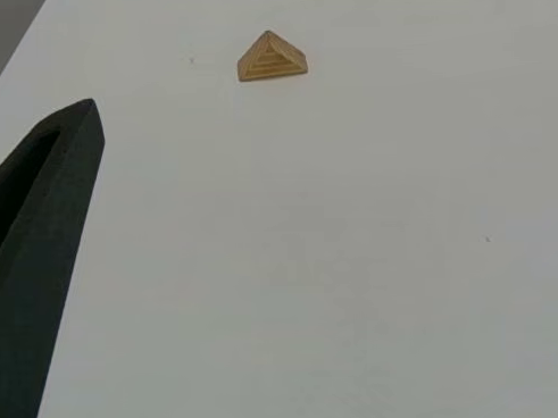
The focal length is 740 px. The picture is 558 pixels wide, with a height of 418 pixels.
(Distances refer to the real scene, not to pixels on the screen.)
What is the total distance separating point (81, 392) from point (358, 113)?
0.23 metres

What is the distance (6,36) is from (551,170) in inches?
24.96

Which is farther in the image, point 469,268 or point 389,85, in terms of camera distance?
point 389,85

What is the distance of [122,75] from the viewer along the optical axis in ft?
1.72

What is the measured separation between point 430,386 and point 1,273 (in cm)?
26.7

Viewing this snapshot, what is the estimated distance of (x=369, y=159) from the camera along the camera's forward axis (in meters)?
0.43

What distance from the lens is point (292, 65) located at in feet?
1.63

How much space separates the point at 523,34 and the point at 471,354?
275 mm

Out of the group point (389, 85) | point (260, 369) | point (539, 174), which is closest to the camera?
point (260, 369)

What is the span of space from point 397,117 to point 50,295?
38.2 centimetres

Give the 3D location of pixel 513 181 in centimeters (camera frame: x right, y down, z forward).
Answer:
(13.3, -1.6, 40.7)

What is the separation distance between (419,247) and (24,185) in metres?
0.30

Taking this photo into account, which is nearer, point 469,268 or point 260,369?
point 260,369

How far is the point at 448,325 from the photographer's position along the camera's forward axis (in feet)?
1.13

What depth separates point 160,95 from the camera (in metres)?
0.50

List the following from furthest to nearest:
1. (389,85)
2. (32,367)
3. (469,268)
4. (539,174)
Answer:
(389,85)
(539,174)
(469,268)
(32,367)

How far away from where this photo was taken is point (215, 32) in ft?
1.81

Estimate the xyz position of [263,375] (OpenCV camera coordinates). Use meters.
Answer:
(-0.006, 0.074, 0.339)

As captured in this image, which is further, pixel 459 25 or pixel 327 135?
pixel 459 25

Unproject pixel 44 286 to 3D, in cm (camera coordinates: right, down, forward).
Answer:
(-2.9, 1.0, 9.5)

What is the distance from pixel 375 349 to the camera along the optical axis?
341 millimetres

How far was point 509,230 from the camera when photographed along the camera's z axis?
382mm

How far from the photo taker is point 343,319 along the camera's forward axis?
1.164ft
